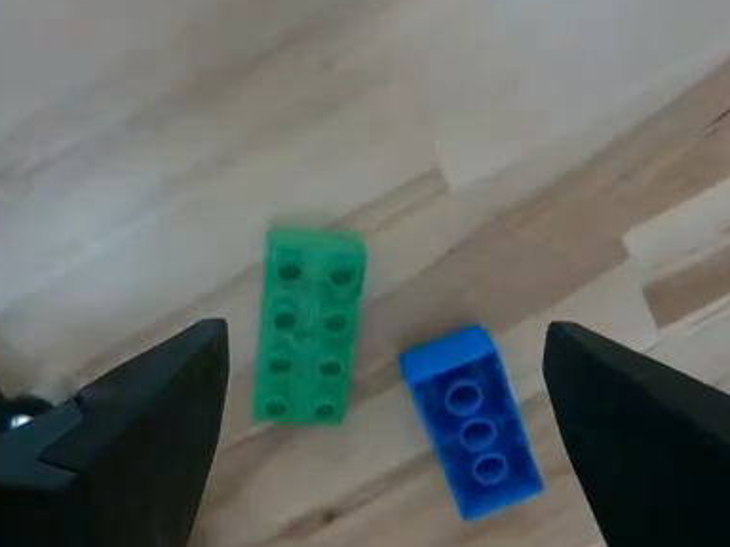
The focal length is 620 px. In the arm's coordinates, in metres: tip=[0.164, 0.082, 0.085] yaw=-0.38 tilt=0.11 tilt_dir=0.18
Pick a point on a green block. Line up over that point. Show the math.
Green block: pixel (314, 257)
Going straight down, the gripper lands at: (346, 215)
Offset right in the image ≈ -0.012 m
Offset up in the image ≈ -0.009 m
Image right, in the arm's axes = (cos(yaw), sin(yaw)) = (cos(-0.38), sin(-0.38)) = (0.929, -0.371)
Image up, in the arm's axes = (-sin(yaw), cos(yaw)) = (0.371, 0.929)
Move = offset right · image right + offset up · image up = -0.012 · (0.929, -0.371) + (-0.009) · (0.371, 0.929) = (-0.014, -0.004) m
New position = tip + move = (0.164, 0.082) + (-0.014, -0.004) = (0.150, 0.078) m
Length of the move = √((-0.014)² + (-0.004)²) = 0.015 m
Lined up already (within 0.02 m)? 0.015 < 0.02, so yes
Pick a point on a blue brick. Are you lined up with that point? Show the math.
Blue brick: pixel (455, 375)
Going straight down, the gripper lands at: (346, 215)
Offset right in the image ≈ 0.036 m
Offset up in the image ≈ -0.051 m
Image right, in the arm's axes = (cos(yaw), sin(yaw)) = (cos(-0.38), sin(-0.38)) = (0.929, -0.371)
Image up, in the arm's axes = (-sin(yaw), cos(yaw)) = (0.371, 0.929)
Move = offset right · image right + offset up · image up = 0.036 · (0.929, -0.371) + (-0.051) · (0.371, 0.929) = (0.015, -0.061) m
New position = tip + move = (0.164, 0.082) + (0.015, -0.061) = (0.179, 0.021) m
Length of the move = √(0.015² + (-0.061)²) = 0.063 m
Lined up (within 0.02 m)? 0.063 ≥ 0.02, so no
